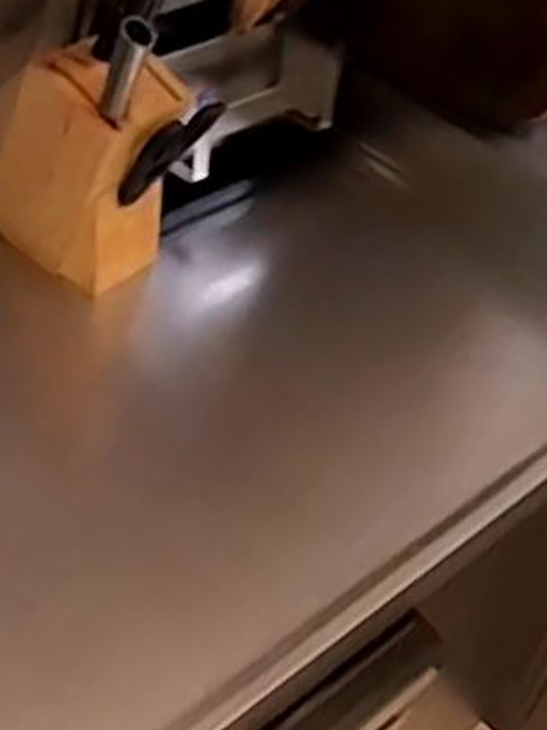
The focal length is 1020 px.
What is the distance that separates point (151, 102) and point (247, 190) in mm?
301

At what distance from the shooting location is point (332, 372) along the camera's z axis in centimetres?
109.2

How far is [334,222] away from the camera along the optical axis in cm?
116.3

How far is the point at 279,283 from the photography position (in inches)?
44.02

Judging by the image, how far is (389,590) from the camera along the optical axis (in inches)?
30.58

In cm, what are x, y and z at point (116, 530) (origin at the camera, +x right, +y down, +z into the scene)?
(-13.5, 14.1, 87.4)

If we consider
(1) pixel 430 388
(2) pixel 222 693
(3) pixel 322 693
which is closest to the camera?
(2) pixel 222 693

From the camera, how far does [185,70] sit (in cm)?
111.3

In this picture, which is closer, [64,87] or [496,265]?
[64,87]

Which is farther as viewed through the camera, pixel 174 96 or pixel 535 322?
pixel 535 322

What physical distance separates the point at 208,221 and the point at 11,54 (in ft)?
0.89

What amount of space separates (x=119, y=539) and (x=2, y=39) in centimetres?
47.9

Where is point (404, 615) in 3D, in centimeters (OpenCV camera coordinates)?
(10.0, 19.4, 82.0)

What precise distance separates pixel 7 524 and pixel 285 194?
1.627 ft

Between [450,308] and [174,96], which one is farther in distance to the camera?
[450,308]

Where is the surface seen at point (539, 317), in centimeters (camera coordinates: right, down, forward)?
(29.7, -5.5, 118.1)

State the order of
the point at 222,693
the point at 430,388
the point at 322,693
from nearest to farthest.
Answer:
1. the point at 222,693
2. the point at 322,693
3. the point at 430,388

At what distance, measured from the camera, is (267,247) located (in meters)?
1.12

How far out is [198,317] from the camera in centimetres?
105.7

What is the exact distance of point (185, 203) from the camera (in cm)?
108.6

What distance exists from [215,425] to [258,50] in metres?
0.43

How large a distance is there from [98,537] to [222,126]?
1.472 feet

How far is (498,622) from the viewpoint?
1446mm
